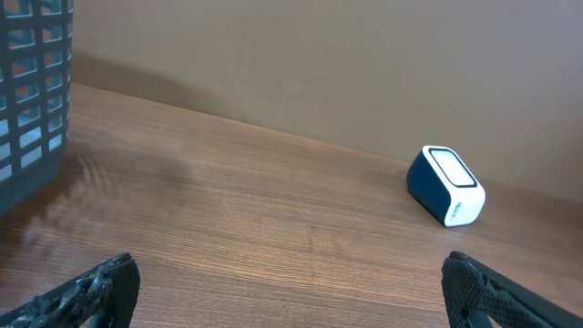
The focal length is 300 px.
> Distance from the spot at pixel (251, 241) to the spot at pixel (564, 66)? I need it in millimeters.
About 675 mm, straight-line.
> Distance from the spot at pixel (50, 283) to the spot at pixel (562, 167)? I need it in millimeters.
About 942 mm, straight-line.
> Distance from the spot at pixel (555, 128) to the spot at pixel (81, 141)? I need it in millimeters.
About 893 mm, straight-line.
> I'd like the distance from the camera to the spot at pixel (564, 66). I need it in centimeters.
The camera is 56.6 cm from the spot at pixel (564, 66).
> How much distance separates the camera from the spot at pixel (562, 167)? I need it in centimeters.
I'd estimate 68.2 cm.
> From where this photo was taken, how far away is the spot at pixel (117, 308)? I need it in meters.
0.083 m.
